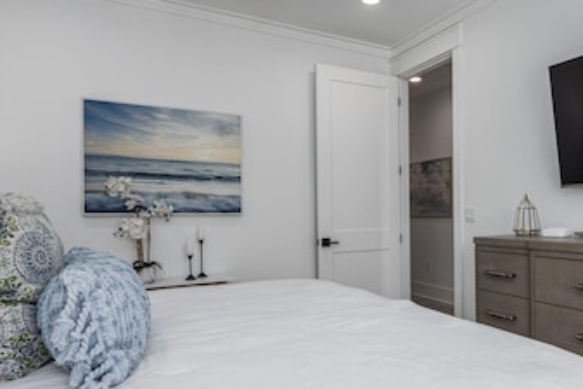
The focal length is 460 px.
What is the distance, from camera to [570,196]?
240 cm

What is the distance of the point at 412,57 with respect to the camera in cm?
395

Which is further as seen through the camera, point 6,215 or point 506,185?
point 506,185

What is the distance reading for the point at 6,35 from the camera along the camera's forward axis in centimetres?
332

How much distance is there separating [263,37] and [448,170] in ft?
8.60

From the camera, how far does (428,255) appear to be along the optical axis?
5.51 metres

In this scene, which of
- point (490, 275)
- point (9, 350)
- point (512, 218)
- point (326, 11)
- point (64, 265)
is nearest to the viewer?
point (9, 350)

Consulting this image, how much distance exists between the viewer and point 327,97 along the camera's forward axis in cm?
387

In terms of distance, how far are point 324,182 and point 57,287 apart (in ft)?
9.25

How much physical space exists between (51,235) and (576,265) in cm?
195

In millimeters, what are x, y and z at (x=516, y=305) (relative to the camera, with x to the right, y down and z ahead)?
(1160, 572, 2144)

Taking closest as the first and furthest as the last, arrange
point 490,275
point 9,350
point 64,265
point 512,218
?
point 9,350 < point 64,265 < point 490,275 < point 512,218

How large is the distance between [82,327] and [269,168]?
111 inches

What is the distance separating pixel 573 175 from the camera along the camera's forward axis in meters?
2.29

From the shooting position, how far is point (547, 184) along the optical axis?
8.37 feet

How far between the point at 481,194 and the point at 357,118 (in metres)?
1.35

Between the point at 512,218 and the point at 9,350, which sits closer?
the point at 9,350

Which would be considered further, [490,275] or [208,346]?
[490,275]

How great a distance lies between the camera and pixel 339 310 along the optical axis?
64.9 inches

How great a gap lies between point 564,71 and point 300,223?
7.70ft

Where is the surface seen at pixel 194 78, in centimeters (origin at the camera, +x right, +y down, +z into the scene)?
(-67, -86, 369)

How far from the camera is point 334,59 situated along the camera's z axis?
13.5 ft

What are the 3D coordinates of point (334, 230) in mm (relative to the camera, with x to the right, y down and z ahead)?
(394, 308, 3855)
